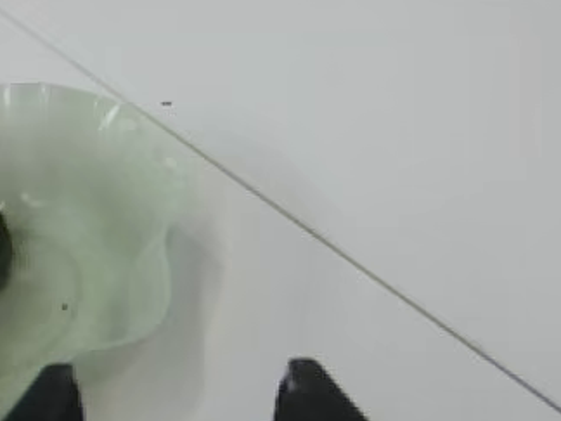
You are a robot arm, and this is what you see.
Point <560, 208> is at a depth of 17 inches.
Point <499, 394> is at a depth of 14 inches.
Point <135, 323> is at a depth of 14 inches.
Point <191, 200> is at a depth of 18 inches.
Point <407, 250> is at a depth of 16 inches.
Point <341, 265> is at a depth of 16 inches.
